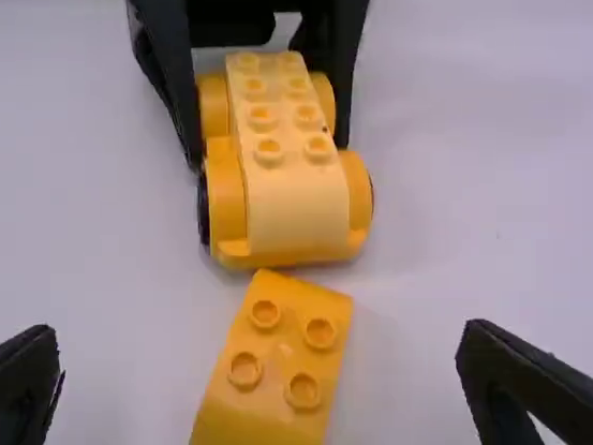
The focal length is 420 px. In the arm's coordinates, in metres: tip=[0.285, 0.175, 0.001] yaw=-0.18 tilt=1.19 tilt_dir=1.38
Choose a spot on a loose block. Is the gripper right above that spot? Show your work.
Loose block: pixel (273, 360)
Going straight down, the gripper lands at: (258, 384)
Error right in the image ~ 0.004 m
Error up in the image ~ 0.006 m
Image right, in the arm's axes = (cos(yaw), sin(yaw)) = (cos(-0.18), sin(-0.18)) = (0.984, -0.179)
Image up, in the arm's axes = (-sin(yaw), cos(yaw)) = (0.179, 0.984)
Move = error right * image right + error up * image up = 0.004 * (0.984, -0.179) + 0.006 * (0.179, 0.984) = (0.005, 0.005) m
Target = tip + move = (0.285, 0.175) + (0.005, 0.005) = (0.290, 0.180) m
Distance to move = sqrt(0.005**2 + 0.005**2) = 0.007 m
Lined up (within 0.02 m)? 0.007 < 0.02, so yes
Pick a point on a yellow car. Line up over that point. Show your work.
Yellow car: pixel (295, 230)
Going straight down, the gripper lands at: (258, 384)
Error right in the image ~ 0.011 m
Error up in the image ~ 0.045 m
Image right, in the arm's axes = (cos(yaw), sin(yaw)) = (cos(-0.18), sin(-0.18)) = (0.984, -0.179)
Image up, in the arm's axes = (-sin(yaw), cos(yaw)) = (0.179, 0.984)
Move = error right * image right + error up * image up = 0.011 * (0.984, -0.179) + 0.045 * (0.179, 0.984) = (0.019, 0.042) m
Target = tip + move = (0.285, 0.175) + (0.019, 0.042) = (0.304, 0.217) m
Distance to move = sqrt(0.019**2 + 0.042**2) = 0.046 m
Lined up to begin with (within 0.02 m)? 0.046 >= 0.02, so no
